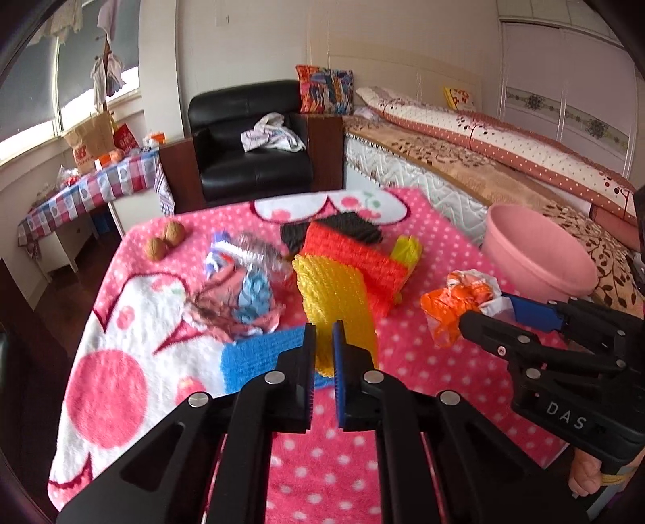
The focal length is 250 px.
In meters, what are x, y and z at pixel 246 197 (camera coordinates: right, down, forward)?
(-0.373, -0.331, 1.141)

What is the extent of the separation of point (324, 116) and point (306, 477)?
125.7 centimetres

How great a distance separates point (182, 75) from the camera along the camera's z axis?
1.122 m

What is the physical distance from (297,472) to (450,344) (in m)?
0.134

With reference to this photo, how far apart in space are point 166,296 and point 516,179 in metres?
0.825

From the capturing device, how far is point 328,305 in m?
0.134

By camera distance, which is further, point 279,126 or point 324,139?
point 279,126

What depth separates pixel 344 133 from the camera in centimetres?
113.9

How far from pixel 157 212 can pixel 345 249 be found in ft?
4.151

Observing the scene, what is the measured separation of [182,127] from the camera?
1303mm

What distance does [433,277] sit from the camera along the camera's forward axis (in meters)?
0.256

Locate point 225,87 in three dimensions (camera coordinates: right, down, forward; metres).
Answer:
(-0.674, -1.228, 1.291)

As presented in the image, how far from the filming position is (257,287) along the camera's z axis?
0.190m

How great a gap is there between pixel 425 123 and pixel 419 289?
3.261 feet

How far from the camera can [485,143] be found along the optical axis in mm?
646

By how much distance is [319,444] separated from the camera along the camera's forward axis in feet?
0.423

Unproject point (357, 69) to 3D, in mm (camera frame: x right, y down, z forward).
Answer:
(245, -1402, 1355)

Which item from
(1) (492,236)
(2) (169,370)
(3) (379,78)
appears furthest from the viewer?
(3) (379,78)

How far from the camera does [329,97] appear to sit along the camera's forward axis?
132.0 cm

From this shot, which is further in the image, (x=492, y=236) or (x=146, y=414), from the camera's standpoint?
(x=492, y=236)

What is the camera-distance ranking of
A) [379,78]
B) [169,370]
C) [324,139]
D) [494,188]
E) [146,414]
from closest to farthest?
[146,414], [169,370], [494,188], [324,139], [379,78]

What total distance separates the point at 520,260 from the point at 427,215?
0.537 ft
